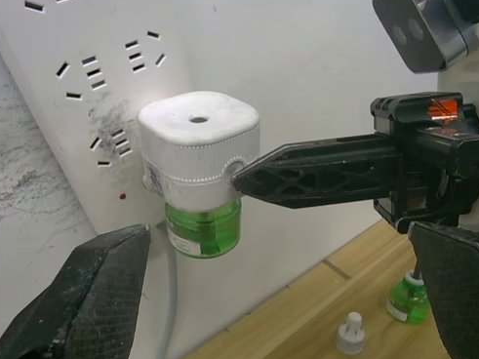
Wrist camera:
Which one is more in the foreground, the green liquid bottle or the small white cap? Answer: Going with the green liquid bottle.
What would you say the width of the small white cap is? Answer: I'd put it at 2.7cm.
